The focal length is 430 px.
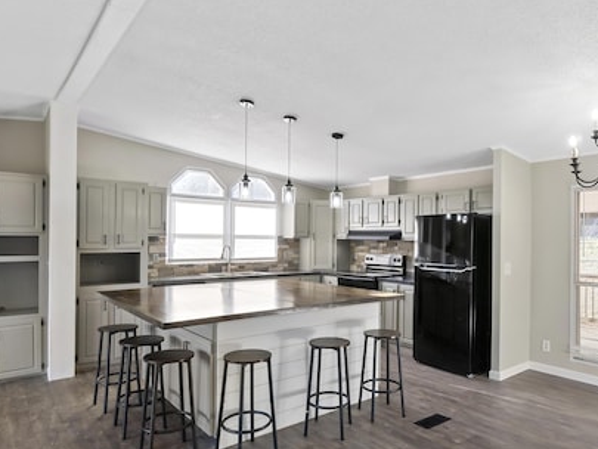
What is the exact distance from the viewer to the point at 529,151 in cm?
425

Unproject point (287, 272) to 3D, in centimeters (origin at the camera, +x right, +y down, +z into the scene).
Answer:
(-15, 74, 666)

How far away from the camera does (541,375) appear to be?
4256mm

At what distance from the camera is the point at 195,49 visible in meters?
3.22

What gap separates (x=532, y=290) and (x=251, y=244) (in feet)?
13.1

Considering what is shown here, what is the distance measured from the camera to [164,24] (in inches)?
116

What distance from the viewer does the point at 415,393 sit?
3.85 meters

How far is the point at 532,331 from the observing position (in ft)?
14.8

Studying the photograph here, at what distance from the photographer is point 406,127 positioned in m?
4.16

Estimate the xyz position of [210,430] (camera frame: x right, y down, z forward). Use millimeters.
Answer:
(-597, 1432, 3042)

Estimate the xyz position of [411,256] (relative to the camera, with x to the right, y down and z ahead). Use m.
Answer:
(1.63, 0.46, 6.03)

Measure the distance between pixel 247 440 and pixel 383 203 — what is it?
3.87 metres

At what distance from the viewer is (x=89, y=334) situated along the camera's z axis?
4868 millimetres

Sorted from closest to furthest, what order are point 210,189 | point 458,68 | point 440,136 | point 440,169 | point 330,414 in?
point 458,68 → point 330,414 → point 440,136 → point 440,169 → point 210,189

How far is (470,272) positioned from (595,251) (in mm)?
1263

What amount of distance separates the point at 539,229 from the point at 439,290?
1295 millimetres

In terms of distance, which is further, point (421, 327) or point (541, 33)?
point (421, 327)

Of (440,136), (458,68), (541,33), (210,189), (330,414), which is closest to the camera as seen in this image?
(541,33)

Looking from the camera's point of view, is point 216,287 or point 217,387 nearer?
point 217,387

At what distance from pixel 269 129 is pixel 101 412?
120 inches

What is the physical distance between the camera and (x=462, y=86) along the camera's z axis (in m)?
3.12

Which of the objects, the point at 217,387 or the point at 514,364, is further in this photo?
the point at 514,364

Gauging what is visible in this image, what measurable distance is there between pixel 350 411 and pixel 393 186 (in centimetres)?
351
